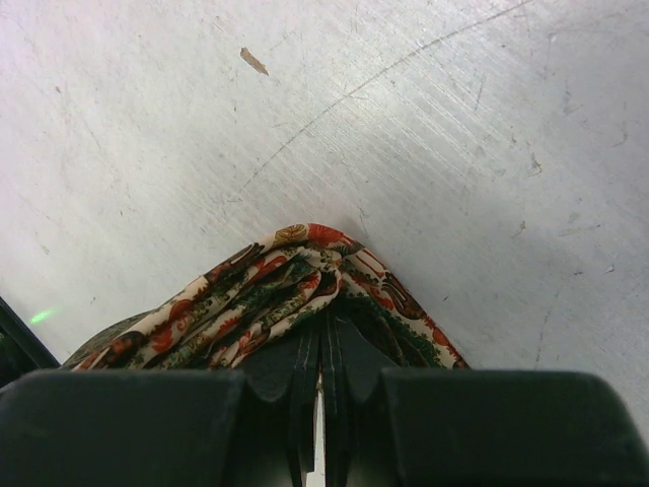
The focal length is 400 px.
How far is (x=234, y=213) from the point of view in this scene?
0.162 m

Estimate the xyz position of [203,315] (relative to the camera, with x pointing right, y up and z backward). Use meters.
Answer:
(-0.030, -0.018, -0.101)

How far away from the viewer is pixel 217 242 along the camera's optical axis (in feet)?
0.573

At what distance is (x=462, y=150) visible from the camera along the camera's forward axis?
107mm

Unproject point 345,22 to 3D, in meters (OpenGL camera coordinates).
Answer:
(0.006, 0.060, -0.109)

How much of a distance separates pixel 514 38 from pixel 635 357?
3.45 inches

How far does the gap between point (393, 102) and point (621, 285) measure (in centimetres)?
7.5

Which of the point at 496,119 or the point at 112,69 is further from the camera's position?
the point at 112,69

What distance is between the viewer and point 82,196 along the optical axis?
0.220m

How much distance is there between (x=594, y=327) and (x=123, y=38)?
0.624 feet

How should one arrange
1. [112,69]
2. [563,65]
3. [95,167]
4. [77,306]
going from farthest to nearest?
[77,306], [95,167], [112,69], [563,65]

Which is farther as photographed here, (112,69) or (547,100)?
(112,69)

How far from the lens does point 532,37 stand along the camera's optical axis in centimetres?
8.9

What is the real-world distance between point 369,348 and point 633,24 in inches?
3.41

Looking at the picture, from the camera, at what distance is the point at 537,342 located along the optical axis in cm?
11.7

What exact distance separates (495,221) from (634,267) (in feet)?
0.110

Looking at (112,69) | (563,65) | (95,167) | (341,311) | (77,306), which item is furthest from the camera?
(77,306)

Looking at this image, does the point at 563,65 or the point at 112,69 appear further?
the point at 112,69

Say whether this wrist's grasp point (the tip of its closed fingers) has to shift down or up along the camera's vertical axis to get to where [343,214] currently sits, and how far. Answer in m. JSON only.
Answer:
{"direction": "up", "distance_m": 0.028}

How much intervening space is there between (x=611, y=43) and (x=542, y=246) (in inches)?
1.91

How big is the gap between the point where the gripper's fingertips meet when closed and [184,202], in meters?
0.073

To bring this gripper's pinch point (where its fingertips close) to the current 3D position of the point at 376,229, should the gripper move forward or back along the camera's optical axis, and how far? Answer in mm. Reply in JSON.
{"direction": "back", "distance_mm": 19}

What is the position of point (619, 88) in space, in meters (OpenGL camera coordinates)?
(0.064, 0.033, -0.085)

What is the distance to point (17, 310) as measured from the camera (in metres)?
0.362

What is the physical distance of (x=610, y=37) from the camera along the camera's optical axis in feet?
0.270

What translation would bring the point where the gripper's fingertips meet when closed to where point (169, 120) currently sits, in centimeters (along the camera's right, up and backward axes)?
(-5.9, 6.8, -1.1)

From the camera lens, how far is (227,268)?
10.8 cm
